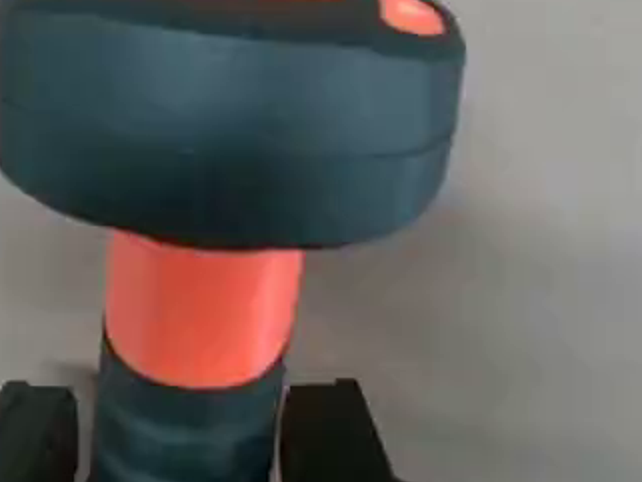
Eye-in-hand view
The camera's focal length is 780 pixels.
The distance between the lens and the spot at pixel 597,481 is 20.8 cm.
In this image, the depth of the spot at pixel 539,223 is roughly 19.4 cm.
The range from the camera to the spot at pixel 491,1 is 18.2 cm.
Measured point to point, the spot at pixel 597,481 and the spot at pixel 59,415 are 14.3 cm apart.
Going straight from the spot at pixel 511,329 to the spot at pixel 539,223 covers 2.7 cm.
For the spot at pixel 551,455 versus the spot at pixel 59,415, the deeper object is the spot at pixel 551,455.
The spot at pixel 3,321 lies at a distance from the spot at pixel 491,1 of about 14.1 cm.
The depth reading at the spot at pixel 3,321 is 18.6 cm.
